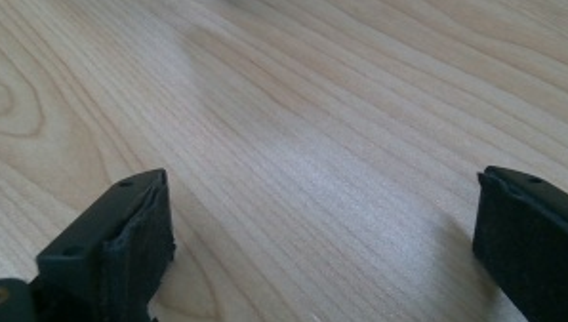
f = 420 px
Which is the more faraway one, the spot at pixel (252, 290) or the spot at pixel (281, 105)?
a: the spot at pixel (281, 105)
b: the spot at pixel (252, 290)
a: the spot at pixel (281, 105)
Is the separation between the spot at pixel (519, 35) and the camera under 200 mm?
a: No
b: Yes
b: Yes
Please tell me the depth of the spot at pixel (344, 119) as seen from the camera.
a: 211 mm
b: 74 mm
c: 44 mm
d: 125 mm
d: 125 mm
